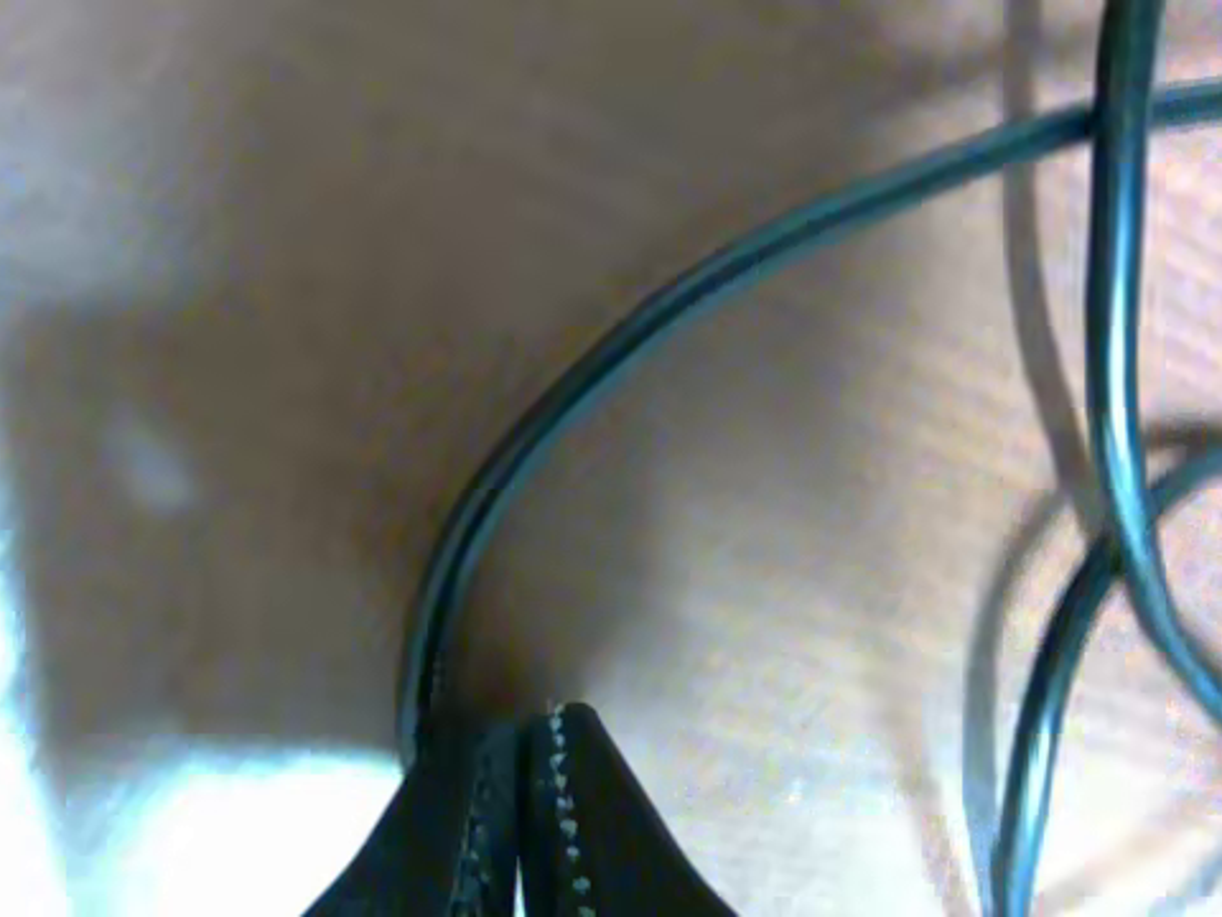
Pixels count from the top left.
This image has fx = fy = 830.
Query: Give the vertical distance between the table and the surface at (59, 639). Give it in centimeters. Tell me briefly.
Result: Relative to the table, the height of the surface at (59, 639) is 0.0 centimetres.
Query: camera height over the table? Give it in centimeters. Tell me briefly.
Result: The lens's height over the table is 8.5 centimetres.
